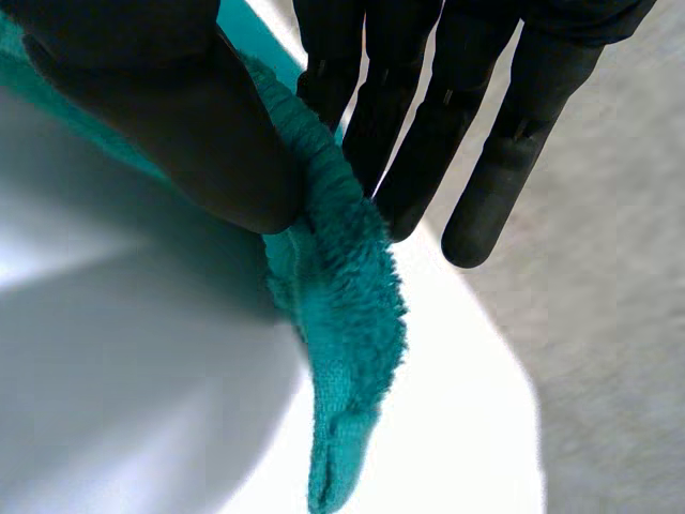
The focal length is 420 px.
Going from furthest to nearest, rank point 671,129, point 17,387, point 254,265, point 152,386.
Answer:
point 671,129, point 254,265, point 152,386, point 17,387

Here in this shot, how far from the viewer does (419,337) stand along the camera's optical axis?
1.336 feet

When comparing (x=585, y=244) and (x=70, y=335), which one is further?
(x=585, y=244)

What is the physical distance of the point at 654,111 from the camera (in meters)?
0.483

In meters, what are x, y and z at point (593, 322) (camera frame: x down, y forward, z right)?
(0.094, 0.570, 0.347)

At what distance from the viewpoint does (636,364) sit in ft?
1.845

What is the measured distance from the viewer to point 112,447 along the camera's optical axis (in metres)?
0.162

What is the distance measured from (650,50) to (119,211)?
567mm

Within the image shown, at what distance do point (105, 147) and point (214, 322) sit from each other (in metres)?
0.115

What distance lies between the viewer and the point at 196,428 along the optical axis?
19.1 centimetres

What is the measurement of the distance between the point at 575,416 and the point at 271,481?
573 millimetres

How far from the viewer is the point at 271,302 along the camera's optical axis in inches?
10.74

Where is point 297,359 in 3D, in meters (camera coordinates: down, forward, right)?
(0.066, 0.263, -0.026)

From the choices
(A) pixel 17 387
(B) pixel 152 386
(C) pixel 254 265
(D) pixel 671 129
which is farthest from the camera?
(D) pixel 671 129

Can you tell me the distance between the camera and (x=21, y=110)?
20.7 centimetres

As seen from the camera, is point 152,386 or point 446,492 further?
point 446,492

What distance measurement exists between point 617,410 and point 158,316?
0.643 meters

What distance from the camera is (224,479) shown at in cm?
18.8

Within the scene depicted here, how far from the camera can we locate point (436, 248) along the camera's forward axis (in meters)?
0.599

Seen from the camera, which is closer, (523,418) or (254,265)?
(254,265)

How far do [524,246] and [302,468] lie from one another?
468mm

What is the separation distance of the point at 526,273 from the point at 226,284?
0.473m

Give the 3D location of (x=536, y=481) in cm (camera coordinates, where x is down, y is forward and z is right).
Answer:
(24.4, 44.7, 21.2)
